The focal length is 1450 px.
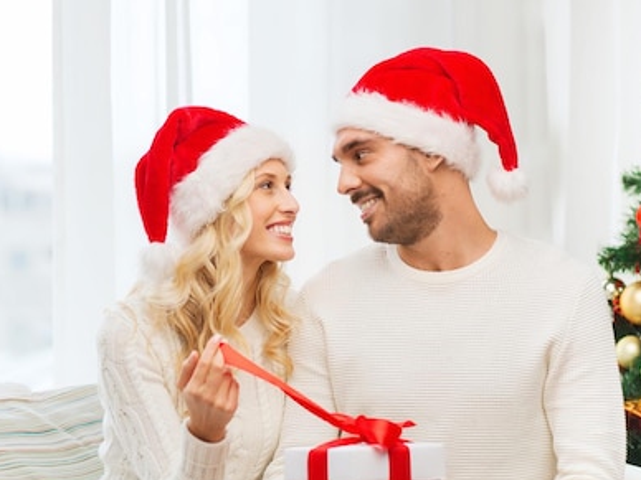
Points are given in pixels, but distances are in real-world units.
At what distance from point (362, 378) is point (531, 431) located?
0.29m

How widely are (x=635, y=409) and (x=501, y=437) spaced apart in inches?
33.0

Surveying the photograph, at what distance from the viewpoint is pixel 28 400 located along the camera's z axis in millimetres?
2820

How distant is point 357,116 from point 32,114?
1297mm

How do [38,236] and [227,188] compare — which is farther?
[38,236]

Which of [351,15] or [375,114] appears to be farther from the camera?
[351,15]

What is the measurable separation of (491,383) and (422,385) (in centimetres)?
11

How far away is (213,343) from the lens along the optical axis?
209cm

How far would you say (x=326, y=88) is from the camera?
12.2 ft

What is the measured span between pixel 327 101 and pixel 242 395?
1422mm

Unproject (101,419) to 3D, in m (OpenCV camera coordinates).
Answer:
(-0.43, 0.35, 2.81)

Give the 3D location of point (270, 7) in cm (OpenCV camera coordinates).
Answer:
(-13, -58, 363)

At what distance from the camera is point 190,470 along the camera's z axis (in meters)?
2.18

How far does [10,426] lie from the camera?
2.72 metres

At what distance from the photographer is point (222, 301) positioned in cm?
241

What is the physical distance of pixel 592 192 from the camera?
3.86 metres

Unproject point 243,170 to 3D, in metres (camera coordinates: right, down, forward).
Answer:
(-0.13, -0.12, 2.46)

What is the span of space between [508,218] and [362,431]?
200 centimetres

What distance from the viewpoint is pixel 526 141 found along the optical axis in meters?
3.86

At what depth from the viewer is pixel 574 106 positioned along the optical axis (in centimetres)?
386

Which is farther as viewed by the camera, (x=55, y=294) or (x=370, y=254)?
(x=55, y=294)
